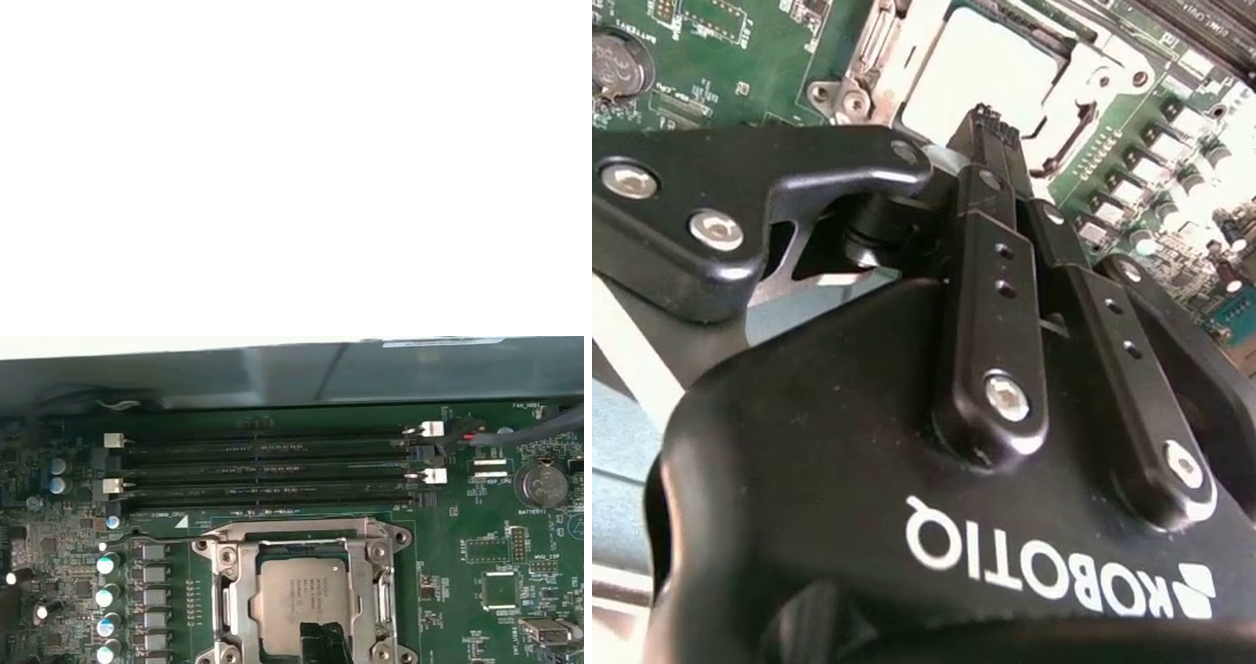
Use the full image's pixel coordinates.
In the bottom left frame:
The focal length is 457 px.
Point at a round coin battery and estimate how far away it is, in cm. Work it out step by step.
Position in the image: (540, 483)
Opposite edges: (526, 463), (554, 506)
Size in the image = sqrt((554 - 526)**2 + (506 - 463)**2) = 51 px
Physical size ~ 2.3 cm
Depth = focal length * physical size / size in the image = 457 * 2.3 / 51 = 20.6 cm
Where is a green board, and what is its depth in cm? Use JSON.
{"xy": [493, 549], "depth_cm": 21.2}
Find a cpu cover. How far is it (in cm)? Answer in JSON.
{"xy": [298, 532], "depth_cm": 21.4}
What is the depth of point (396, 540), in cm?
21.4
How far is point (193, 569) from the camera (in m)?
0.22
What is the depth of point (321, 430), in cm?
21.6
